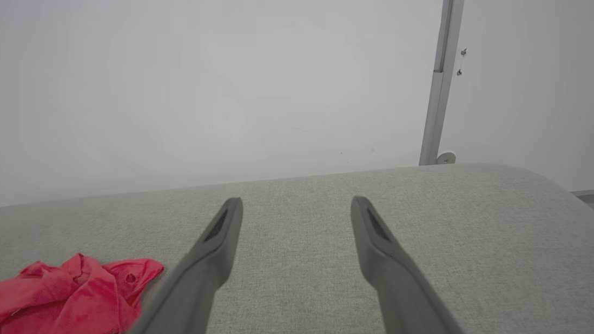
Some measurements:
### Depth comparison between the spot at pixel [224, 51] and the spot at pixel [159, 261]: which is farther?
the spot at pixel [224, 51]

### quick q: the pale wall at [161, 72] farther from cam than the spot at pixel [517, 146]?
no

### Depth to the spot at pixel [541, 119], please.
611 mm

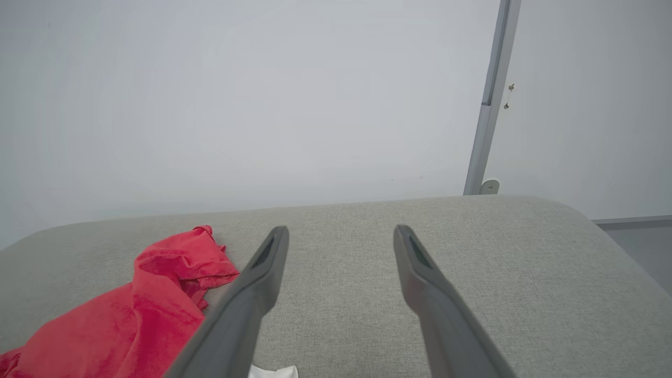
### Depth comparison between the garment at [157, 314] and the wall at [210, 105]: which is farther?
the wall

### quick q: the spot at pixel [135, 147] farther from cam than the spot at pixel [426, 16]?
yes

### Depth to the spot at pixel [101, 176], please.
605 mm

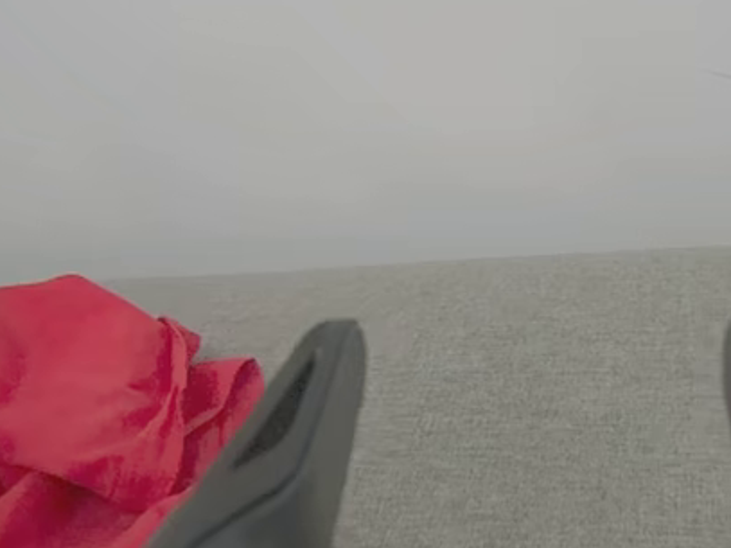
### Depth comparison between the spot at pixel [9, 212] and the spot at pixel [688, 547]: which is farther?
the spot at pixel [9, 212]

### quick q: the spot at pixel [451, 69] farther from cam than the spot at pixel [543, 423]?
yes

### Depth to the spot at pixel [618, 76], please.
499 mm

